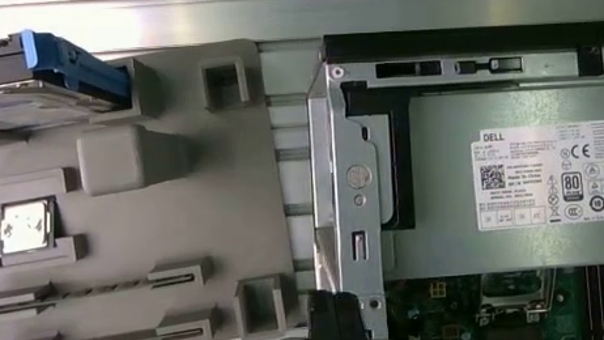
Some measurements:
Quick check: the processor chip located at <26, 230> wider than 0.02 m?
yes
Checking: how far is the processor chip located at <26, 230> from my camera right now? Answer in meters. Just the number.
0.350
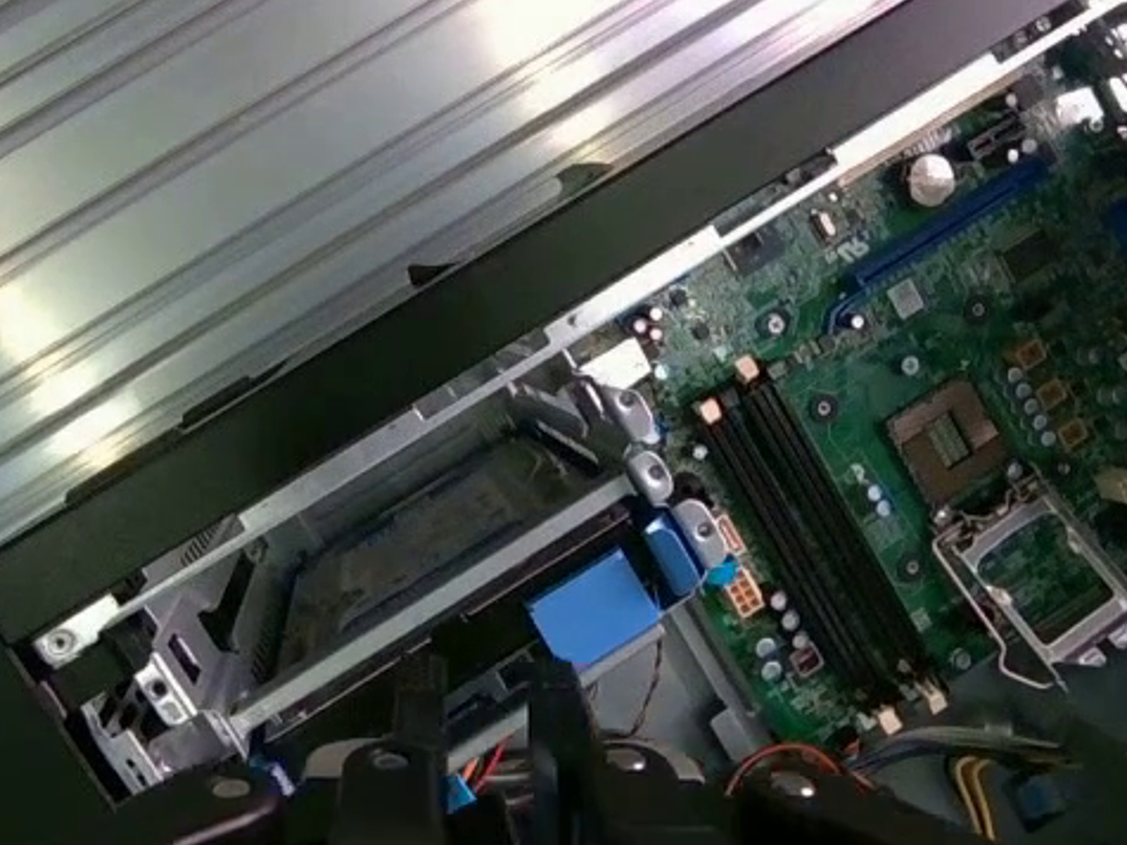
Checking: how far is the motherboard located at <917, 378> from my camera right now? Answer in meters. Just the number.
0.375
